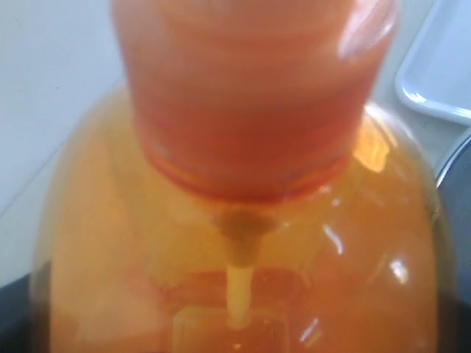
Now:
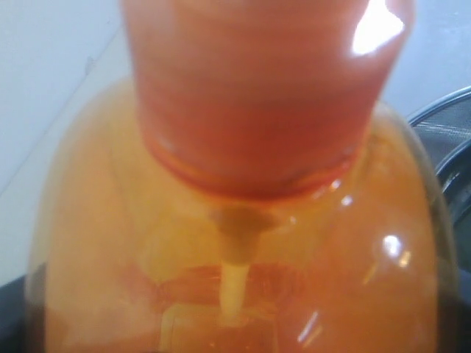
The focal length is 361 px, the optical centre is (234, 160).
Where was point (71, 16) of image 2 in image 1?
out of view
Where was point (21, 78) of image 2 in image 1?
[95, 30]
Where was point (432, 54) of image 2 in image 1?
out of view
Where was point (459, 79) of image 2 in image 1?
out of view
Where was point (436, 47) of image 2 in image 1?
out of view
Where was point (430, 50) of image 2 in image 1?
out of view
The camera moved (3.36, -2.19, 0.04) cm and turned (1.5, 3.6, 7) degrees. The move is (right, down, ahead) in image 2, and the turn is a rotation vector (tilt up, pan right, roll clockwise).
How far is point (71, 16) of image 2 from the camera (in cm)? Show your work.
In image 1: out of view, so can't triangulate
Depth ≈ 40.2 cm
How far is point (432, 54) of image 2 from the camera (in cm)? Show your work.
In image 1: out of view, so can't triangulate
Depth ≈ 29.8 cm
